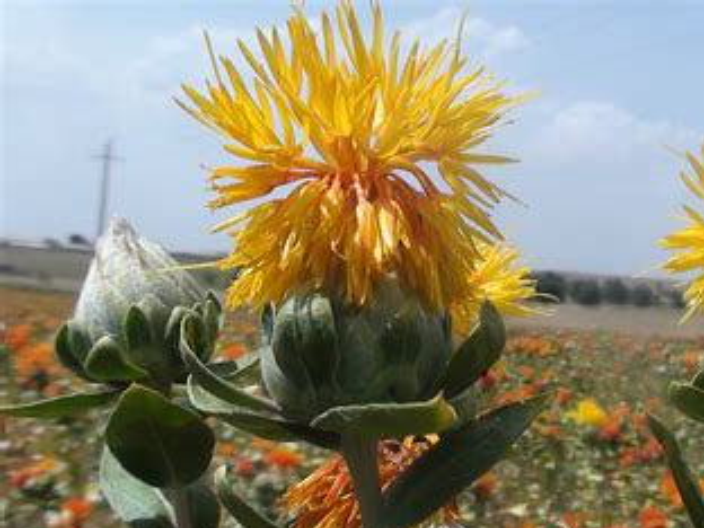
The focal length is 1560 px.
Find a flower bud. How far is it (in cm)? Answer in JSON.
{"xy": [353, 353], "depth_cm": 19.3}
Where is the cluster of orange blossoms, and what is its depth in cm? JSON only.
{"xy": [339, 499], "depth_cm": 23.6}
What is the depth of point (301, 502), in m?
0.238
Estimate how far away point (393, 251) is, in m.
0.194
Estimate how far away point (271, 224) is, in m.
0.196
